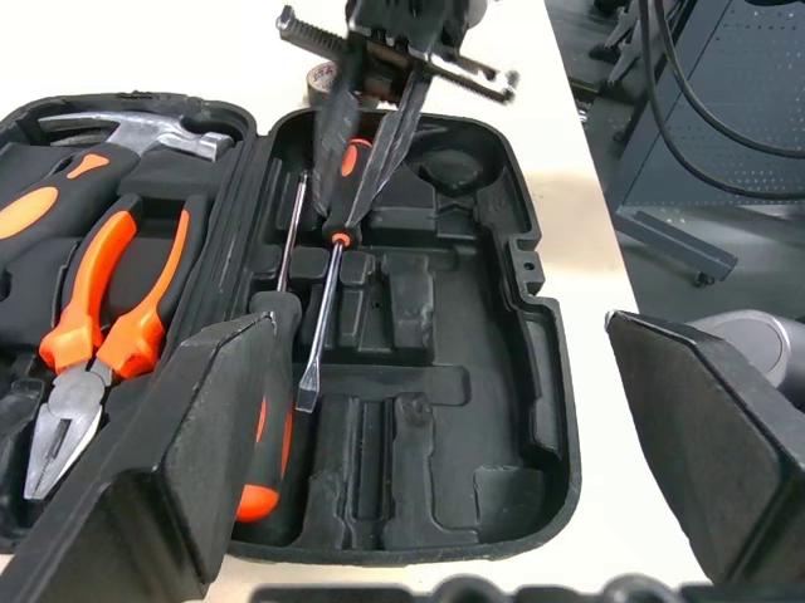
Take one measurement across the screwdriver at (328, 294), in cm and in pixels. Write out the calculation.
Physical size ≈ 12.2 cm
Opposite edges: (302, 411), (363, 140)
Size in the image = √((363 − 302)² + (411 − 140)²) = 278 px
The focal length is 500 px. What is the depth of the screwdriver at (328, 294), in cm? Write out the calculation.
Distance from the camera = focal length × physical size / size in the image = 500 × 12.2 / 278 = 21.9 cm
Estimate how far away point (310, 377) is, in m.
0.193
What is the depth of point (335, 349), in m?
0.205
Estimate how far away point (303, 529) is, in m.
0.162
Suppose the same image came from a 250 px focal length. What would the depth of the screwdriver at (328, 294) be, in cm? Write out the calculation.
Distance from the camera = focal length × physical size / size in the image = 250 × 12.2 / 278 = 11.0 cm
